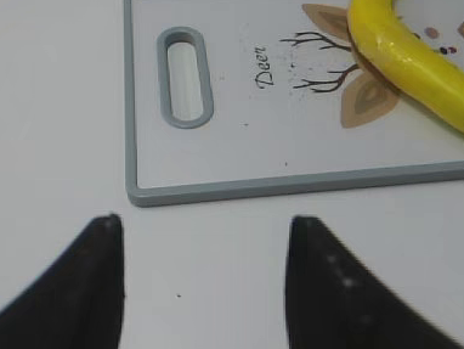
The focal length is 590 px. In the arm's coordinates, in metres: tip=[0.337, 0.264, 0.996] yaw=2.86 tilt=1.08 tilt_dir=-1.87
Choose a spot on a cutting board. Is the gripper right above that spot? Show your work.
Cutting board: pixel (252, 99)
Going straight down, the gripper lands: below the image
Error right in the image ≈ 0.047 m
Error up in the image ≈ 0.252 m
Image right, in the arm's axes = (cos(yaw), sin(yaw)) = (cos(2.86), sin(2.86)) = (-0.961, 0.278)
Image up, in the arm's axes = (-sin(yaw), cos(yaw)) = (-0.278, -0.961)
Move = error right · image right + error up · image up = 0.047 · (-0.961, 0.278) + 0.252 · (-0.278, -0.961) = (-0.115, -0.229) m
New position = tip + move = (0.337, 0.264) + (-0.115, -0.229) = (0.222, 0.035) m
Distance to move = √((-0.115)² + (-0.229)²) = 0.256 m
Lined up (within 0.02 m)? 0.256 ≥ 0.02, so no
